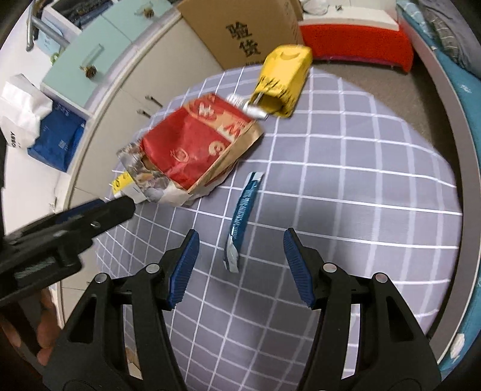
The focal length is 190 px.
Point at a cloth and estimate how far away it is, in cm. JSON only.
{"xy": [366, 193], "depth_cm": 14.1}
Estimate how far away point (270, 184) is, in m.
0.187
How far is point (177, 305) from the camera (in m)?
0.186
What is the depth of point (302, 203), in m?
0.166
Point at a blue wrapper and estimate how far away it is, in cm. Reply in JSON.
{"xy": [248, 197], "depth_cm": 18.2}
